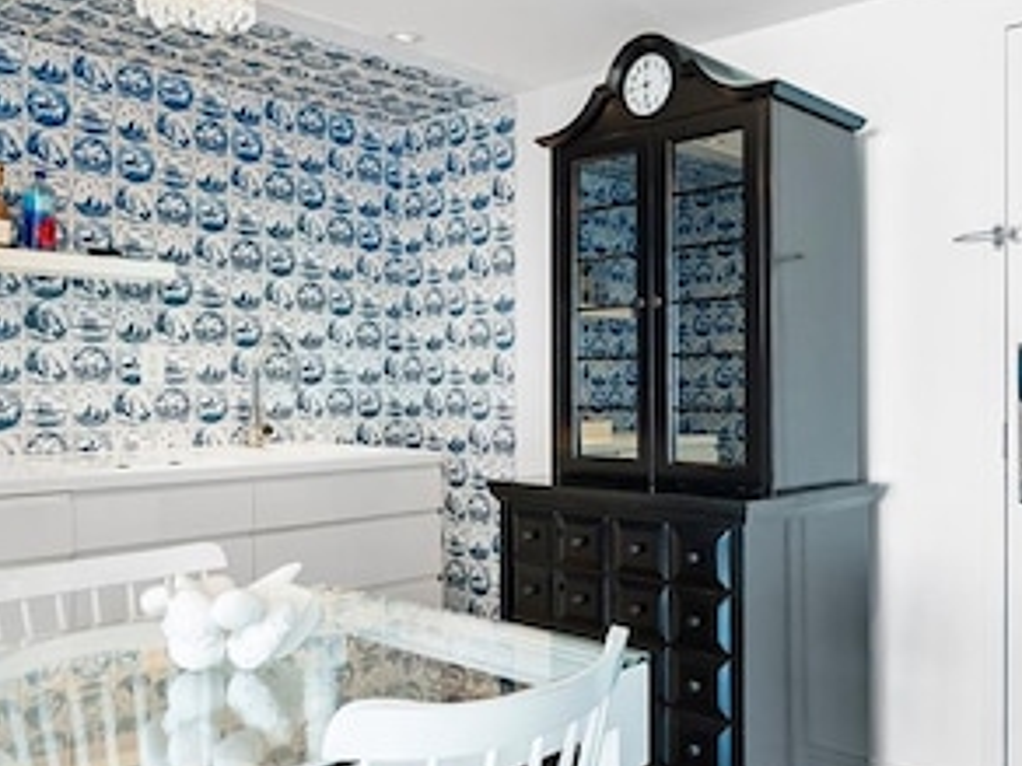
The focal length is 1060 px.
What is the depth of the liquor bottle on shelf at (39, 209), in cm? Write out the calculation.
Edges: (39, 169), (39, 250)
Physical size ≈ 24.4 cm
Apparent size = 250 − 169 = 81 px
Distance = focal length × physical size ÷ apparent size = 1060 × 24.4 ÷ 81 = 319.3 cm
